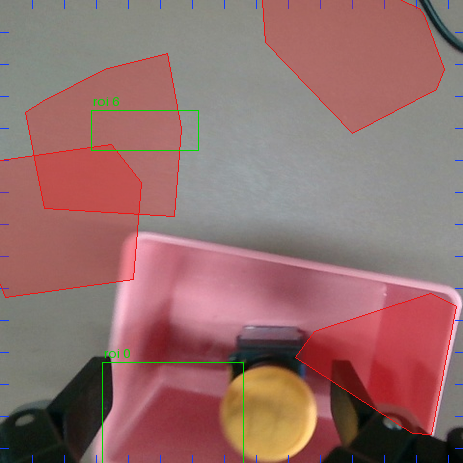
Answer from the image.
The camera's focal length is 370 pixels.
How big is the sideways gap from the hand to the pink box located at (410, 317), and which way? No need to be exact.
Right: 0.10m
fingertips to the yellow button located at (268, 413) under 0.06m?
Yes
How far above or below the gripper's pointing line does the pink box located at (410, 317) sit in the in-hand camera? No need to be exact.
Up: 0.01m
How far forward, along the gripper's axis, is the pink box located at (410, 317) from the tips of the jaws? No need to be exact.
0.03m
